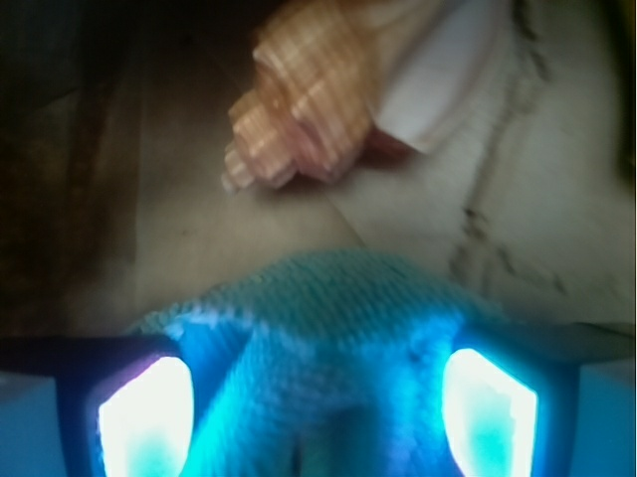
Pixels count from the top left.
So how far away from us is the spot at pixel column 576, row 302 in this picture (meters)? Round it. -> 0.07
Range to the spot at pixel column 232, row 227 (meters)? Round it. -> 0.09
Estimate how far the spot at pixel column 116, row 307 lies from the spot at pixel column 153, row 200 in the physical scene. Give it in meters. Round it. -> 0.03
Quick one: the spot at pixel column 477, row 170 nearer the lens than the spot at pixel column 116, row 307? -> yep
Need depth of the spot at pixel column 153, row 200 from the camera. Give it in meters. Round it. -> 0.09
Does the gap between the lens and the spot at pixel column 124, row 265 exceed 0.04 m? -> yep
